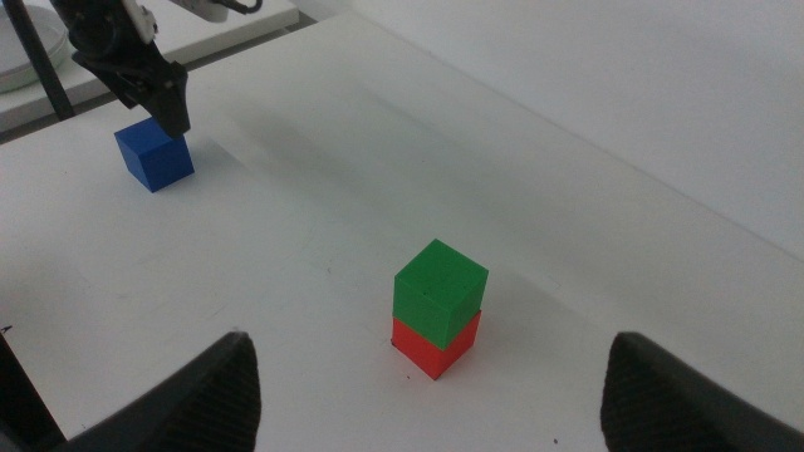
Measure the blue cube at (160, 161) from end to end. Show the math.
True span ≈ 7.0 cm
Edges: (140, 122), (171, 183)
Span in pixels = √((171 − 140)² + (183 − 122)²) = 68 px
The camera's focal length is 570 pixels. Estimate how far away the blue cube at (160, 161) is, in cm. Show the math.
Distance = focal length × true span ÷ span in pixels = 570 × 7.0 ÷ 68 = 58.7 cm
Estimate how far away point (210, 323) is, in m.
0.495
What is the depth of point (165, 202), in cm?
59.2
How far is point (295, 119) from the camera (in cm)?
69.4
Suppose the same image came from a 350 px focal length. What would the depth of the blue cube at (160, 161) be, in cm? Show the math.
Distance = focal length × true span ÷ span in pixels = 350 × 7.0 ÷ 68 = 36.0 cm
